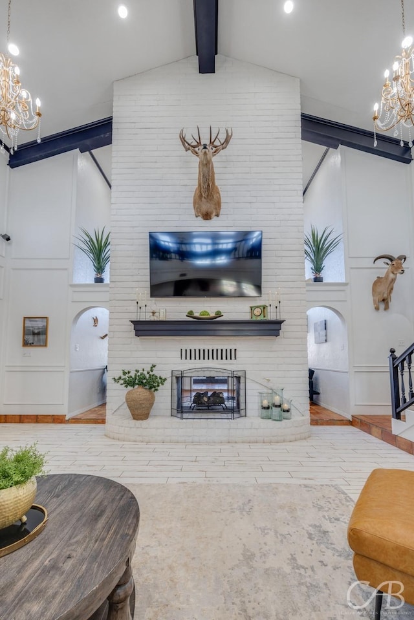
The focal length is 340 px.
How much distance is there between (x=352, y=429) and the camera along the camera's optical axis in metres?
5.41

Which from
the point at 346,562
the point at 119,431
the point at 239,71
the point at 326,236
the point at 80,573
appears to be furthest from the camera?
the point at 326,236

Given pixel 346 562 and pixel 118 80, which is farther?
pixel 118 80

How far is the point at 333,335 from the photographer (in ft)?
21.6

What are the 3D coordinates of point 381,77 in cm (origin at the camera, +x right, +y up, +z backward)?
(260, 347, -509)

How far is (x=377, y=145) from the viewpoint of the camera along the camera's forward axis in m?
5.97

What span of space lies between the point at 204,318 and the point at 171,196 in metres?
2.07

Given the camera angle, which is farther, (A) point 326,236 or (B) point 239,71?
(A) point 326,236

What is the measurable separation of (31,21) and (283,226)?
14.1 ft

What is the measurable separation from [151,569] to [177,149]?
5.44m

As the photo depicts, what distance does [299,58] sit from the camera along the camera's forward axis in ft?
17.1

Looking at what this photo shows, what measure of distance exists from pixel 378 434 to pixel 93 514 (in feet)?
14.8

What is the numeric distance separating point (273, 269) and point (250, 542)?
386cm

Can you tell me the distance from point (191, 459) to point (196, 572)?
6.74 feet

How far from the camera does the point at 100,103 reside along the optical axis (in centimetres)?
589

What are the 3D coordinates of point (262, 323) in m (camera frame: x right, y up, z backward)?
(0.81, -0.20, -5.01)

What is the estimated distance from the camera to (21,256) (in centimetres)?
625

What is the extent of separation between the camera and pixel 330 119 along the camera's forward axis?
6086mm

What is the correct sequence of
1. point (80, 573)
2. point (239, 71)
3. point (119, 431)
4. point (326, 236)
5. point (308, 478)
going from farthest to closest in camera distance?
point (326, 236) → point (239, 71) → point (119, 431) → point (308, 478) → point (80, 573)

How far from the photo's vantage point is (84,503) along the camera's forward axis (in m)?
1.62

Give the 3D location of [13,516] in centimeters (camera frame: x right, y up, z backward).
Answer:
(-76, -81, -133)

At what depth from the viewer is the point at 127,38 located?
4988 mm

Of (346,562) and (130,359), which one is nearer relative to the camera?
(346,562)
